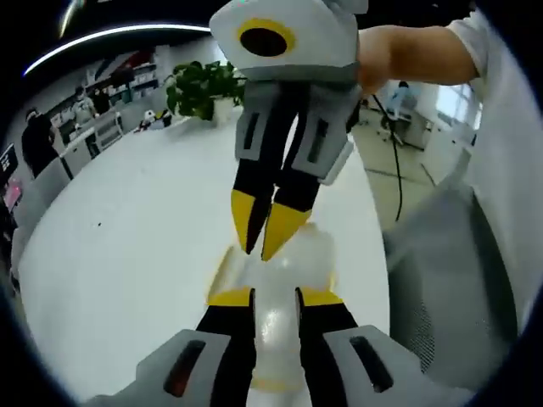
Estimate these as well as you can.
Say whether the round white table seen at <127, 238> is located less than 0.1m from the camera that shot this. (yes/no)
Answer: No
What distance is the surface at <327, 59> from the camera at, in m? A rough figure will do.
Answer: 0.07m
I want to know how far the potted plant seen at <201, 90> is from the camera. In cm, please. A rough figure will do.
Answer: 49cm
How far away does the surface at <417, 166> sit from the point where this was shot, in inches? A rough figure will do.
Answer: 84in
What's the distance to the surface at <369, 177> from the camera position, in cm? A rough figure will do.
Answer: 181cm
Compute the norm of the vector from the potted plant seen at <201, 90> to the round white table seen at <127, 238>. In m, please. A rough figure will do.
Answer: 0.52m
